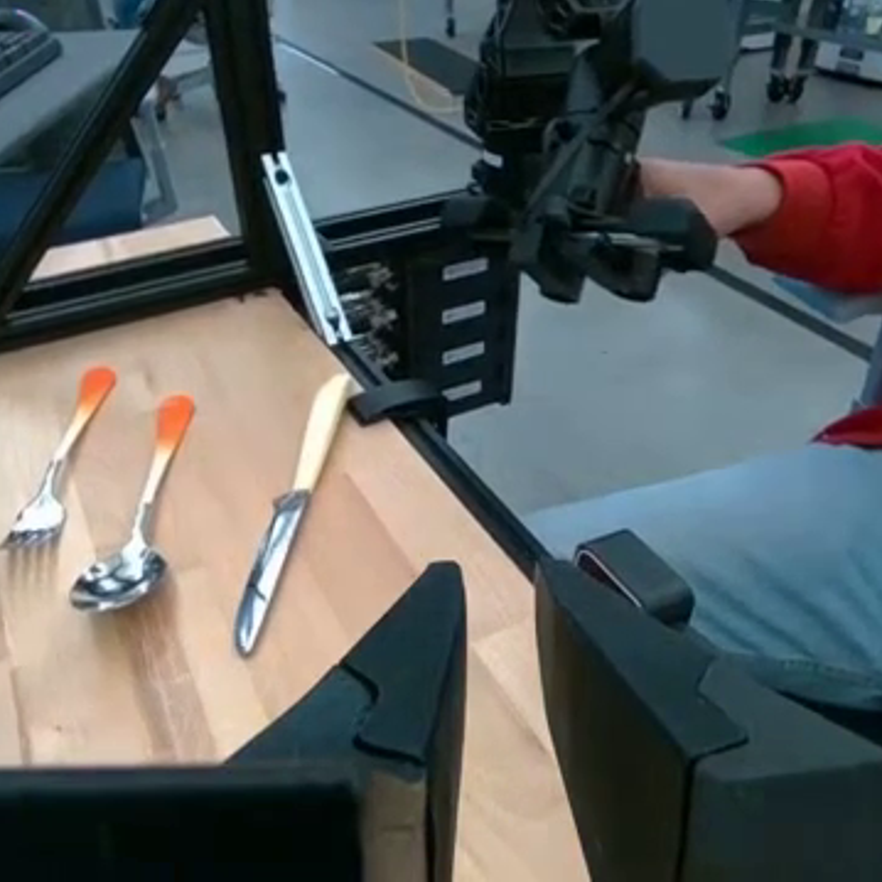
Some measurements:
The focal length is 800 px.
Input: How far past the fingertips, in the pointing direction, is the fork? In centimetres, please.
Output: The gripper's remaining advance to be level with the fork is 28.8 cm.
Input: What about the spoon, within 60 cm of the jaw tips?
Output: Yes.
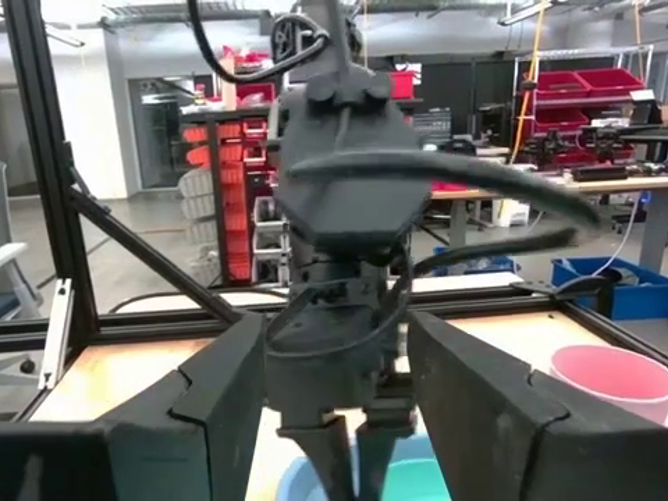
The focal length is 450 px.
Input: How far past the fingertips, in the pointing direction, is the cup? In centimetres, please.
Output: The gripper's remaining advance to be level with the cup is 19.7 cm.
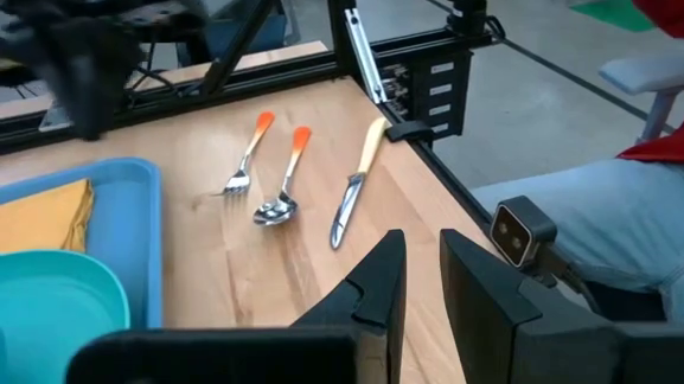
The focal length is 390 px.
Input: How far past the fingertips, in the pointing direction, is the fork? In centimetres, please.
Output: The gripper's remaining advance to be level with the fork is 30.3 cm.
